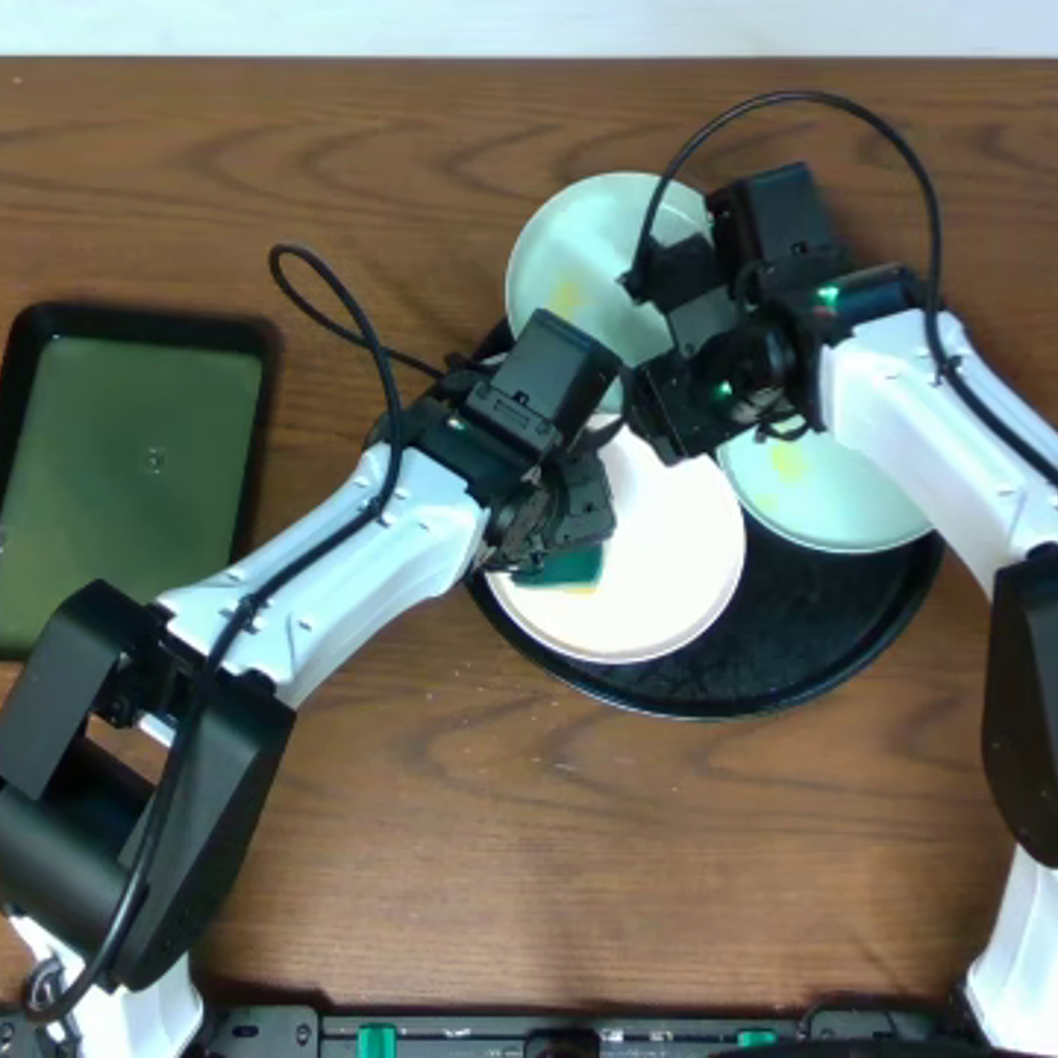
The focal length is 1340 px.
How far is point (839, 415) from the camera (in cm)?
64.1
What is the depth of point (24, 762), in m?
0.470
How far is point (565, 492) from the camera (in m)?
0.785
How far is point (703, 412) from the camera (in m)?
0.823
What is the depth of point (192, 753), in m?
0.452
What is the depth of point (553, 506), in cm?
76.1
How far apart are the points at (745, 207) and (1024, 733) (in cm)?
34.1
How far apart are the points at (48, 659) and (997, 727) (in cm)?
36.1
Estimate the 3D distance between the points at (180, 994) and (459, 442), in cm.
29.7
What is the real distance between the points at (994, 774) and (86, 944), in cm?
35.8
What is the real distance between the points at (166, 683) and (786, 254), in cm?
40.8
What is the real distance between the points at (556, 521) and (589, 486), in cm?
3.4
